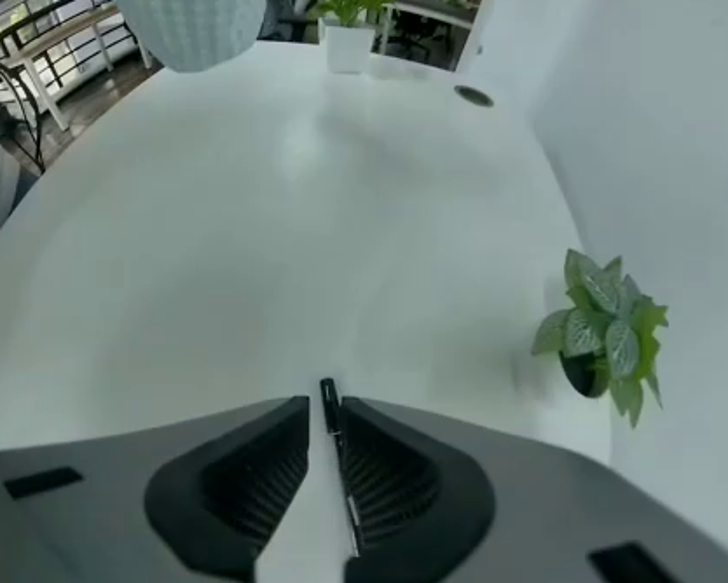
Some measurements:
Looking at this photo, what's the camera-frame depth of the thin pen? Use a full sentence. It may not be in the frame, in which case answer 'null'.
The distance from the camera to the thin pen is 14.5 cm.
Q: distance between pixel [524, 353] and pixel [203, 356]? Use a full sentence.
From pixel [524, 353] to pixel [203, 356] it is 21.9 cm.
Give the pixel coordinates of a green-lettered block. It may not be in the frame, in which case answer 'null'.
null
